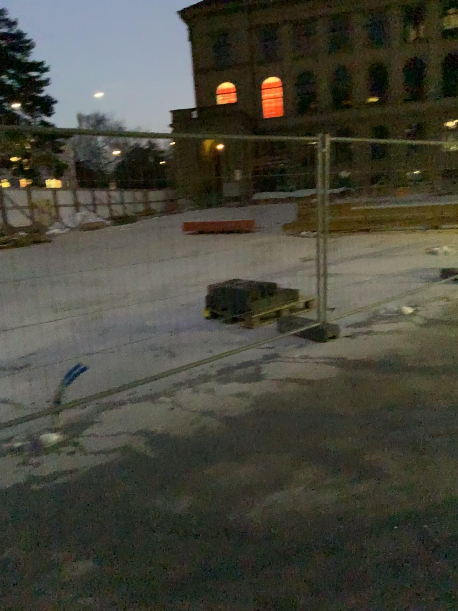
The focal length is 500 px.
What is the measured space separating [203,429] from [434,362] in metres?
2.14

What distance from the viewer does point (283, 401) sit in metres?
3.63

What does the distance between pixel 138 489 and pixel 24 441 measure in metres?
0.98

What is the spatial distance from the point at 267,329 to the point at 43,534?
267cm

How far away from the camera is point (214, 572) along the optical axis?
6.71ft

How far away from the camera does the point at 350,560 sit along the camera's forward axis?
6.80ft

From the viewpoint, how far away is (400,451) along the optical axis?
9.49 ft

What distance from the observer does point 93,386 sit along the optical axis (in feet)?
13.0

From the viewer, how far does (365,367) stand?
4207 mm

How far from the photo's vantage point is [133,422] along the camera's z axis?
11.1 feet

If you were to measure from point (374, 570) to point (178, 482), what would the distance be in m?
1.09

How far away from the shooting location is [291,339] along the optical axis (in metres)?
4.75

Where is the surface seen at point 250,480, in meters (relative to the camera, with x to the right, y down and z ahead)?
(0.12, 0.96, 2.67)

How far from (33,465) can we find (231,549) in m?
1.36

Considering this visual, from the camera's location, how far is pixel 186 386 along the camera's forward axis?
12.9 feet

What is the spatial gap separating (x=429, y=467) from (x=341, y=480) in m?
0.50

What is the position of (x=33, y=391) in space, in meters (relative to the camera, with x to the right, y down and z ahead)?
(-1.52, 0.73, 3.95)

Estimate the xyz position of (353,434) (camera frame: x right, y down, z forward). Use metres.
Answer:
(0.77, 0.84, 3.11)
